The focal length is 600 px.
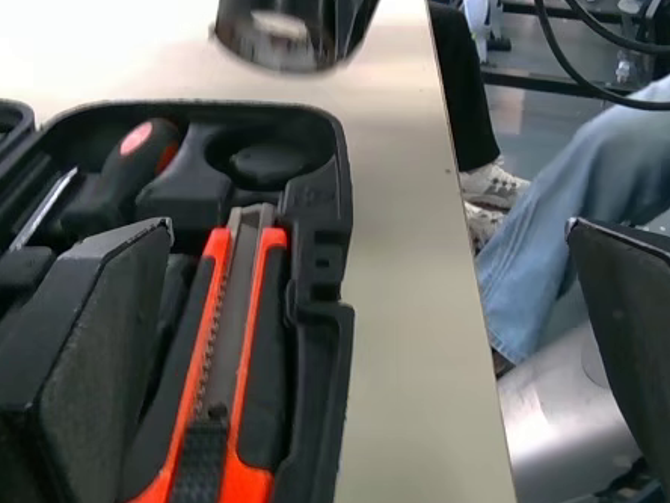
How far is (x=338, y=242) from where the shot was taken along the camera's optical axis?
0.671ft

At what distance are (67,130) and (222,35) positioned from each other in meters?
0.094

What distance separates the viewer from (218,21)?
0.223m

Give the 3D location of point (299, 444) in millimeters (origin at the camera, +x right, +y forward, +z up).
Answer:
(-8, 142, -45)

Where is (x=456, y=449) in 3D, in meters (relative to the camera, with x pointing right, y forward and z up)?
(0.033, 0.166, -0.054)

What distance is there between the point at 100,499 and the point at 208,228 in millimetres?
154

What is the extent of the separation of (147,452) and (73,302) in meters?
0.089

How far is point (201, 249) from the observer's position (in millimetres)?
221

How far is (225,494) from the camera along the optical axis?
13.5 centimetres

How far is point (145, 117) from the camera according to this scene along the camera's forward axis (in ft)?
0.916

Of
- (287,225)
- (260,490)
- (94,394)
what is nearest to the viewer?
(94,394)

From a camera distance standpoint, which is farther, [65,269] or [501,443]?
[501,443]

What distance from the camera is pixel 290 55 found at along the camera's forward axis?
22.1 cm

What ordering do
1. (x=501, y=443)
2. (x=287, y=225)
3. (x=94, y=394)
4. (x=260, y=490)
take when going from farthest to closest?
(x=287, y=225) > (x=501, y=443) > (x=260, y=490) > (x=94, y=394)

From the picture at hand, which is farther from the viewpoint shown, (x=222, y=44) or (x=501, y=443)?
(x=222, y=44)

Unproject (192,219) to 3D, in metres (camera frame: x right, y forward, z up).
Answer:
(-0.053, 0.222, 0.012)

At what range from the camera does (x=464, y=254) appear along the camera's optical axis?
23.5cm

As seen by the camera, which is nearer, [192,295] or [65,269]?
[65,269]

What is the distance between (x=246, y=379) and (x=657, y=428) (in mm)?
104

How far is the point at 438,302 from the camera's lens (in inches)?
8.38

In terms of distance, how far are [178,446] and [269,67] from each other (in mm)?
144

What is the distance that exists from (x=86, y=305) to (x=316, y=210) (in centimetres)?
15.2

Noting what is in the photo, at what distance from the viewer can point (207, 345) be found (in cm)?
17.1
